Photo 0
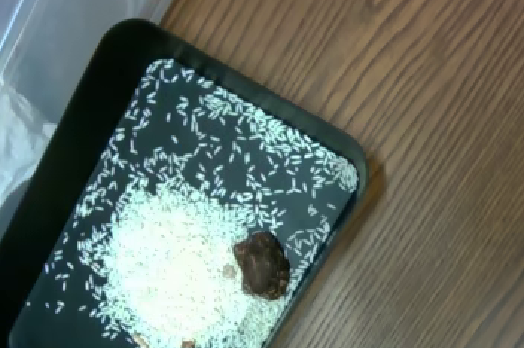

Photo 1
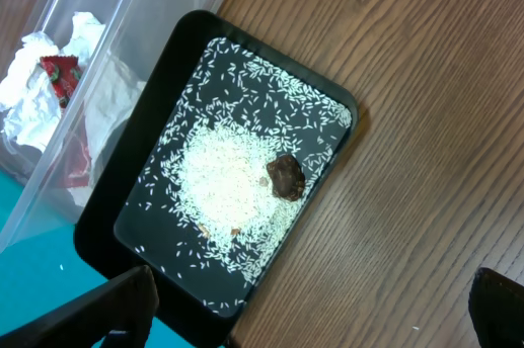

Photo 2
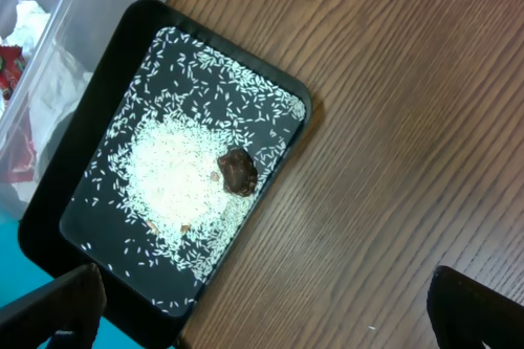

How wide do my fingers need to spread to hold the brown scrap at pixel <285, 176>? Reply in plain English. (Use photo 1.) 3.1 centimetres, roughly.
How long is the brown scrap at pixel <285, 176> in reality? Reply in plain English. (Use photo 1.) It comes to about 4.4 centimetres.
